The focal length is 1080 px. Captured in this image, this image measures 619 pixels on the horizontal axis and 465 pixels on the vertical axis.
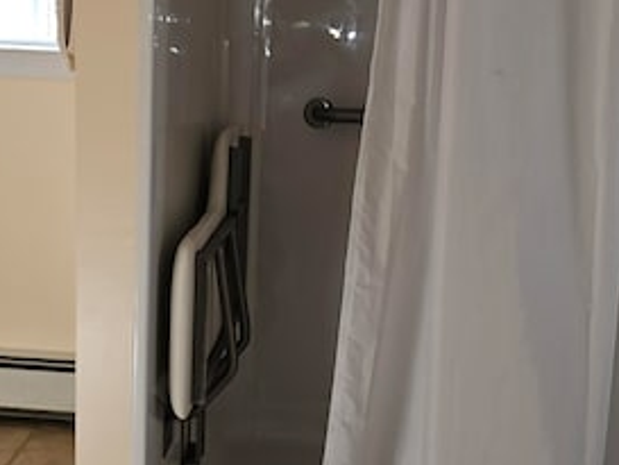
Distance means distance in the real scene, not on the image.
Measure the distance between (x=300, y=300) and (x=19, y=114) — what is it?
966 mm

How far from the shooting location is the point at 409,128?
4.79 ft

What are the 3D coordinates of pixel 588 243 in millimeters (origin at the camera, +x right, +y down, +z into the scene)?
(345, 14, 1400)

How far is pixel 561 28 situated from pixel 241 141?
93 centimetres

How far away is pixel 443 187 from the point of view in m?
1.40

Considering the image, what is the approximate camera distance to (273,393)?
2491 mm

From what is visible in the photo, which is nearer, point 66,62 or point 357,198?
point 357,198

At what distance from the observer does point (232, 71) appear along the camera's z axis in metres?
2.24

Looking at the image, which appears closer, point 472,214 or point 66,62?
point 472,214

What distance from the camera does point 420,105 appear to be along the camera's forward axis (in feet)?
4.76

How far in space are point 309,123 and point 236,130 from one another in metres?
0.29

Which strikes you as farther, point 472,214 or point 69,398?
point 69,398

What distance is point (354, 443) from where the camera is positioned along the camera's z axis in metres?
1.54

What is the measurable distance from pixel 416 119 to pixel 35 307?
179 centimetres

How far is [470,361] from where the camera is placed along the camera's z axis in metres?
1.40

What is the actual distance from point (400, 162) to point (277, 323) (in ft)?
3.55

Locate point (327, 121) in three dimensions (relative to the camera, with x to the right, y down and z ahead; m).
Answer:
(0.04, -0.24, 2.40)

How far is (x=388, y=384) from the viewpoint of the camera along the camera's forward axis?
60.2 inches

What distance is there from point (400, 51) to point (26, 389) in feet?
6.13

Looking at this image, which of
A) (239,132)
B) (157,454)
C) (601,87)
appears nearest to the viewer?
(601,87)

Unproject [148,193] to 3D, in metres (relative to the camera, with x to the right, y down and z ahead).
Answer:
(-0.23, -0.06, 1.56)

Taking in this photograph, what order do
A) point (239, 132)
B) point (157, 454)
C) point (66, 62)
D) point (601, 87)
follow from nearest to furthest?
point (601, 87), point (157, 454), point (239, 132), point (66, 62)

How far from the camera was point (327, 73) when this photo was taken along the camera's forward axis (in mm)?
2406
